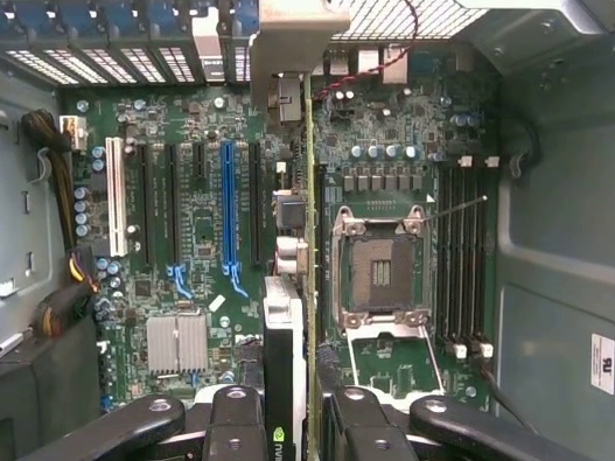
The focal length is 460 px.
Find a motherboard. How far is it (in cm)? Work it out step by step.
Location: (191, 207)
Opposite edges: (75, 231), (493, 228)
Size in pixels = √((493 - 75)² + (231 - 228)²) = 418 px
True size ≈ 31.7 cm
Distance = focal length · true size / size in pixels = 460 · 31.7 / 418 = 34.9 cm
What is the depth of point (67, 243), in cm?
34.0
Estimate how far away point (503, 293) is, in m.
0.351
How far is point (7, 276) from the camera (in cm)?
25.9
